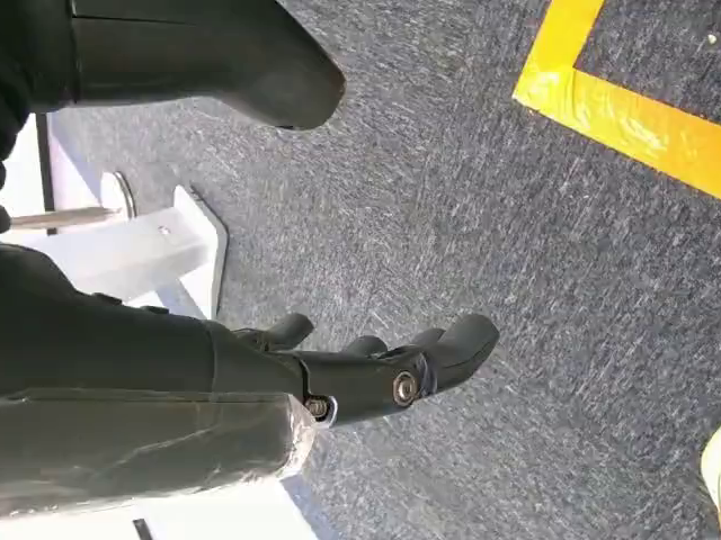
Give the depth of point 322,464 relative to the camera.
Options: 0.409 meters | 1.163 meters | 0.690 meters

1.163 meters

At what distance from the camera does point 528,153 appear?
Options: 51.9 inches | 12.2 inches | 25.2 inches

25.2 inches

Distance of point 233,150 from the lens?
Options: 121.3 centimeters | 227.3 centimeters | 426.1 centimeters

121.3 centimeters

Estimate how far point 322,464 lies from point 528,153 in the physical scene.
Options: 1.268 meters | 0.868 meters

0.868 meters

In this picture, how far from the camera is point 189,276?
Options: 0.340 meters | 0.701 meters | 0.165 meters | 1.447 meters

1.447 meters

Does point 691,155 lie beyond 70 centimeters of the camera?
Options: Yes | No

No

